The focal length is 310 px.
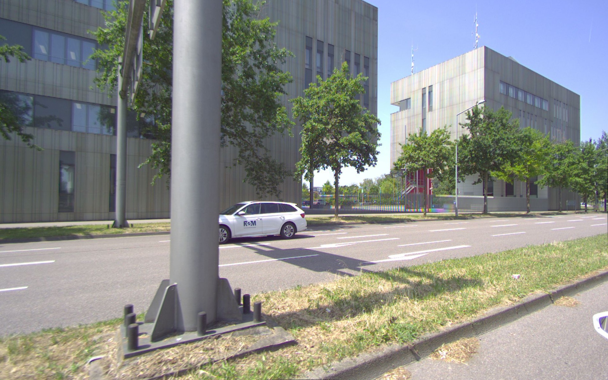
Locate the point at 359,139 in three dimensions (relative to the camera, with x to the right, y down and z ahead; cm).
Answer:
(337, -323, 1968)

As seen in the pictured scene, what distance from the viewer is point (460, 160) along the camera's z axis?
31.2 m

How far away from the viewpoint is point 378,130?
77.7ft

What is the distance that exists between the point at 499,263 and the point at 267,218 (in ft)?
25.4

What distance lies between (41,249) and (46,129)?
13197 millimetres

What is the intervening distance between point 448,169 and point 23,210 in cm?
3407

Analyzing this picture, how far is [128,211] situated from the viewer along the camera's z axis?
68.8 ft

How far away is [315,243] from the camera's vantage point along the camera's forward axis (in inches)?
393

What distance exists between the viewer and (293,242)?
10436 millimetres

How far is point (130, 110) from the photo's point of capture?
21114mm

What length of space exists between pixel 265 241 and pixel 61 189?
53.3ft

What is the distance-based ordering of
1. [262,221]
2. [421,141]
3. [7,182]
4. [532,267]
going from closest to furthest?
[532,267]
[262,221]
[7,182]
[421,141]

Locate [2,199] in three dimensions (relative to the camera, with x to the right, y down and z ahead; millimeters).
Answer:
(-17179, 418, 17608)

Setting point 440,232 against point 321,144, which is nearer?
point 440,232

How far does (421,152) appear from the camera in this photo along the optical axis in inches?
1002

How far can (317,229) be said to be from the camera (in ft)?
49.4

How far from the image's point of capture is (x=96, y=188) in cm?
2005

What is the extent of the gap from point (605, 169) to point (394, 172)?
33888mm

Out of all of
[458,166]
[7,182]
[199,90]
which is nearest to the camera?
[199,90]

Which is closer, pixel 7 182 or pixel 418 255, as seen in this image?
pixel 418 255

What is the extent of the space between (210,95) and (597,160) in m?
65.7

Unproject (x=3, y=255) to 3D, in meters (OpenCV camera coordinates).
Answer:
(-7.96, 1.59, 8.19)
